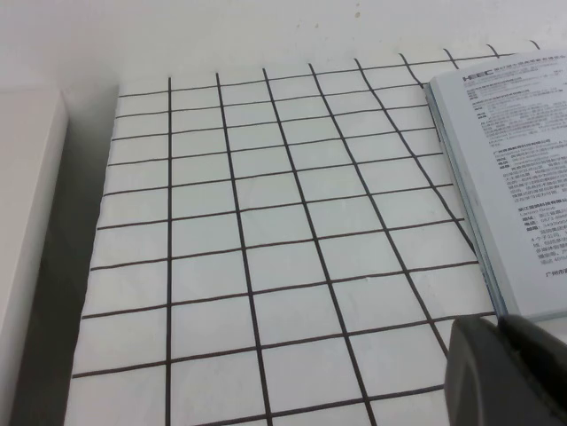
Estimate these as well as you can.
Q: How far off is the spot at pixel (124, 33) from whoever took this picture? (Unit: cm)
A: Approximately 52.5 cm.
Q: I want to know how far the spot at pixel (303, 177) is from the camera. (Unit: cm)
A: Approximately 43.9 cm.
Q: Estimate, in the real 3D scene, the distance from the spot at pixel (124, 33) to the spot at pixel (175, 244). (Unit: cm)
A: Approximately 25.7 cm.
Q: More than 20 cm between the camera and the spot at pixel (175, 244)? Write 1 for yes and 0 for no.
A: 1
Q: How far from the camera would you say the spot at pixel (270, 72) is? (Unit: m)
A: Approximately 0.574 m.
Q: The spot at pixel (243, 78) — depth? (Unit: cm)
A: Approximately 56.7 cm.
